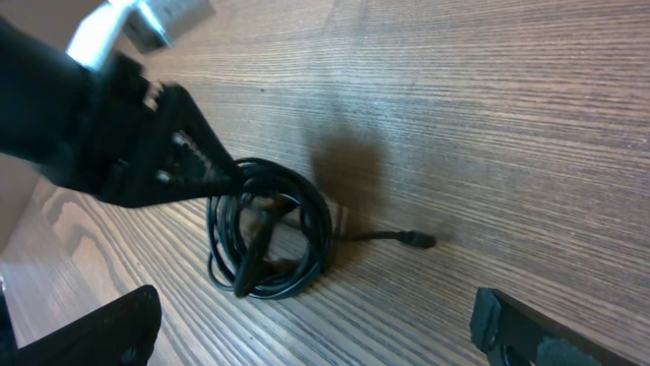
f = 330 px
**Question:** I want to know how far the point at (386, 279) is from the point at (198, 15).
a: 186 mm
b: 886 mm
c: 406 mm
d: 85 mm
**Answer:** a

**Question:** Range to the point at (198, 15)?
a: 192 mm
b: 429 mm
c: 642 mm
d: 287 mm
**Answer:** a

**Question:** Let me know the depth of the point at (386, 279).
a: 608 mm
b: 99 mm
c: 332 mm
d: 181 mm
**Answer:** d

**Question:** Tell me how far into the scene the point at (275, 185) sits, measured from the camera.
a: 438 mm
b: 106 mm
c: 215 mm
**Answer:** c

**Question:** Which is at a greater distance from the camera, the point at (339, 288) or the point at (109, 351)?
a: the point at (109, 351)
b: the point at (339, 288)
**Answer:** b

